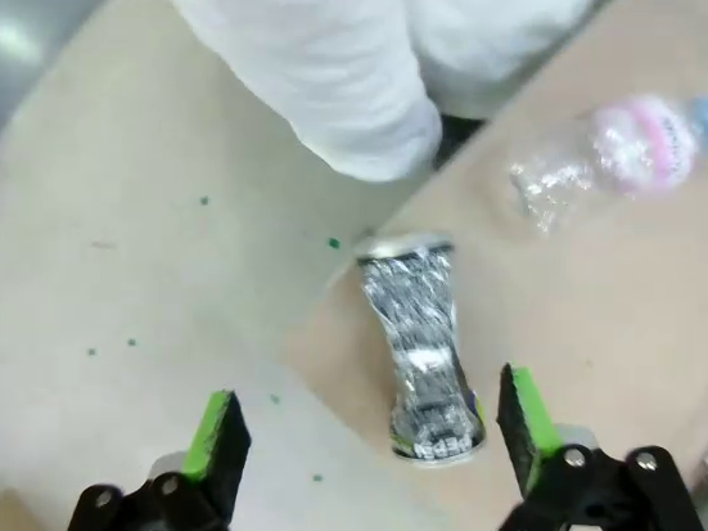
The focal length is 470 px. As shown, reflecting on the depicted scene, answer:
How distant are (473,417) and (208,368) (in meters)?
1.057

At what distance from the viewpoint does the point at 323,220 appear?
3.763 ft

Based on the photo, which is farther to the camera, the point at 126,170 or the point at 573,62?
the point at 126,170

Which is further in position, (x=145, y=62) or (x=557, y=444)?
(x=145, y=62)

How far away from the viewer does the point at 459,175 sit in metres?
0.260

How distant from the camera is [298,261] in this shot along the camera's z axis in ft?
3.774

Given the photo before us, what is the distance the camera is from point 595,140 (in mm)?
219

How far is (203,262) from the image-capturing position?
3.793 ft

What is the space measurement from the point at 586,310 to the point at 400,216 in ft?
0.422

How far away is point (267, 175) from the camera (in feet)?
3.767

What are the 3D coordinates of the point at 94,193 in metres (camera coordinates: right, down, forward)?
(-0.727, -0.203, 1.158)

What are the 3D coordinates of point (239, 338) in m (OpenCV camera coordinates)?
(-0.292, 0.187, 1.156)

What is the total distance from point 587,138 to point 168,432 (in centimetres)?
125.4

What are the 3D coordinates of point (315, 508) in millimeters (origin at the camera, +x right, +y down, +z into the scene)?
(-104, 667, 1160)

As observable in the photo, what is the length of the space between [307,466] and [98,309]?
721 mm

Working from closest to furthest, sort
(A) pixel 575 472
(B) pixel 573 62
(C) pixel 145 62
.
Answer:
1. (A) pixel 575 472
2. (B) pixel 573 62
3. (C) pixel 145 62

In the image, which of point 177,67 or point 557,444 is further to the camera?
point 177,67

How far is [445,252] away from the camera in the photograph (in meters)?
0.217

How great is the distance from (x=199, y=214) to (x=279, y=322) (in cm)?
34.6

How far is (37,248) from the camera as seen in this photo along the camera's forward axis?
116.5cm

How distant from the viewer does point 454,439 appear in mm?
212

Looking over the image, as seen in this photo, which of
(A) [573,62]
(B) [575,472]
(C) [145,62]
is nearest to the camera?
(B) [575,472]

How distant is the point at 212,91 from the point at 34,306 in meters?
0.829
